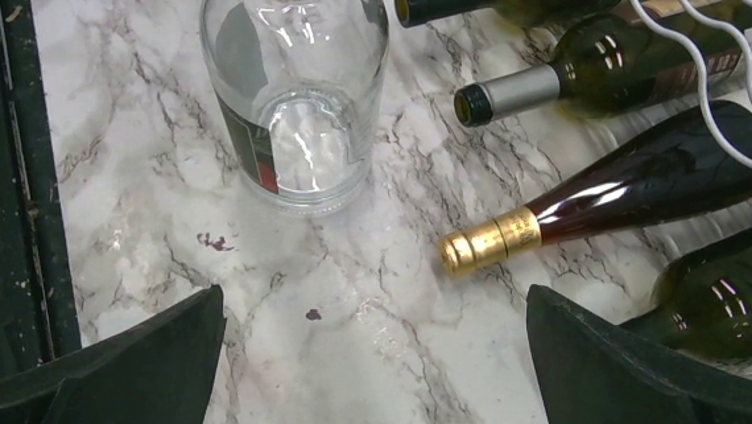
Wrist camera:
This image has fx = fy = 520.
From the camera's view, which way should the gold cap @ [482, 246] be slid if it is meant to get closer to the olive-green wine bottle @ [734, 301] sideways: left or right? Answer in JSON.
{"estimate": "right"}
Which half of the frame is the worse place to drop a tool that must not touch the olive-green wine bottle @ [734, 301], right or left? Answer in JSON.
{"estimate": "right"}
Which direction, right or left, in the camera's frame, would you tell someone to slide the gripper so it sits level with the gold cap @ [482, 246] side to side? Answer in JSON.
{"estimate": "right"}
